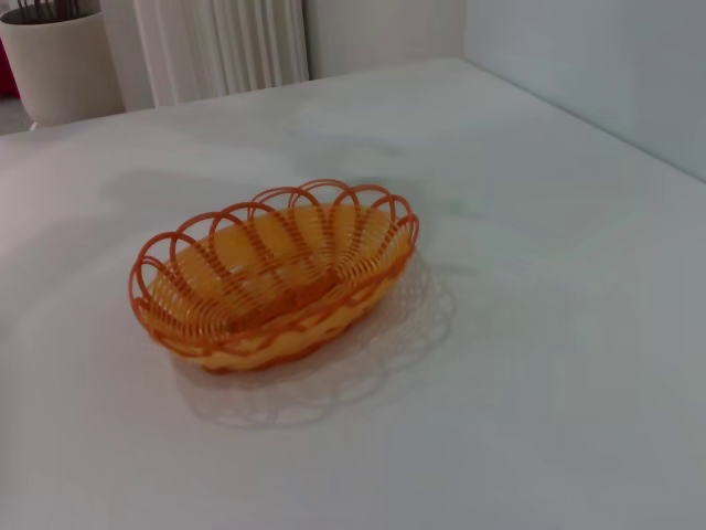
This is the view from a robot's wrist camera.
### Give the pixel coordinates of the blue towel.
I can't find the blue towel in this picture.

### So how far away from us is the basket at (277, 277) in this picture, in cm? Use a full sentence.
Along the camera's viewing axis, the basket at (277, 277) is 42.2 cm out.

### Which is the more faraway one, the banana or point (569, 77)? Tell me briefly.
I don't see a banana.

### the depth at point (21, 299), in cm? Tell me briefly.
Judging by eye, point (21, 299) is 42.0 cm from the camera.

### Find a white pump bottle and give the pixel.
I can't find the white pump bottle in this picture.

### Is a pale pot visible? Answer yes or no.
yes

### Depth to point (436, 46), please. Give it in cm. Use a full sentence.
In this image, the depth of point (436, 46) is roughly 89.1 cm.

